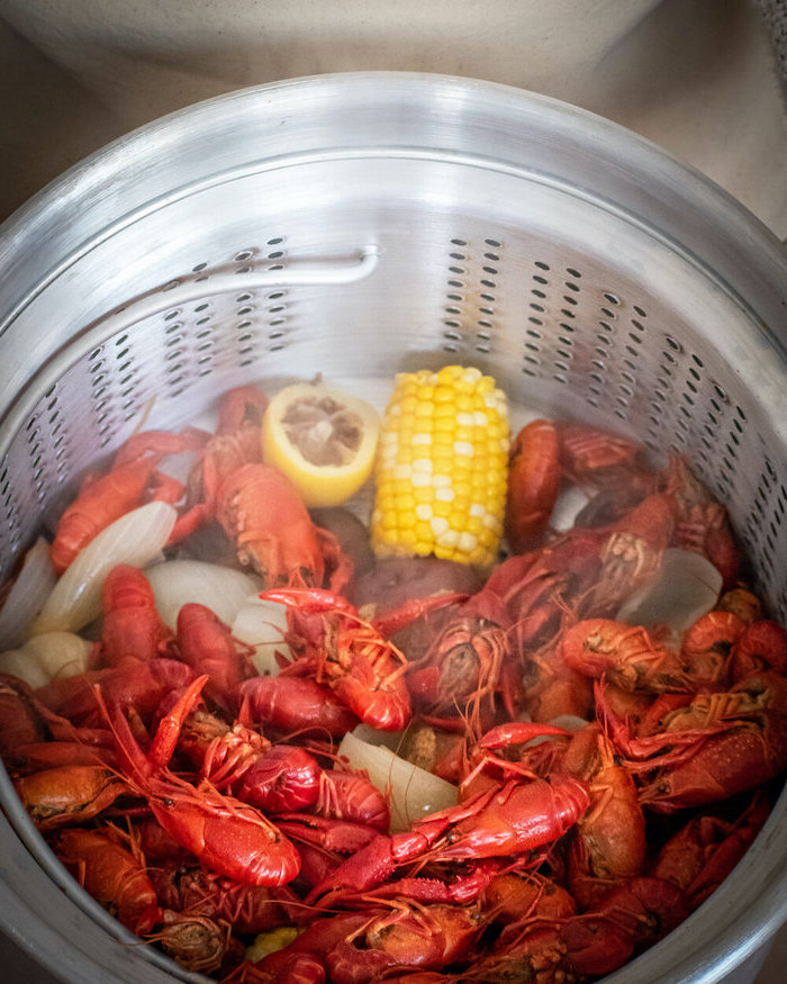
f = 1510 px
**Question:** how far point (x=304, y=736) from the corn on the cob seen at (x=443, y=467)
**Answer:** 11.4 centimetres

**Question:** Estimate the distance from the camera to the lemon half.
**Answer:** 58.8 centimetres

**Question:** What is the distance between the camera and the white onion piece seen at (x=99, y=563)?
**Answer:** 56.4 centimetres

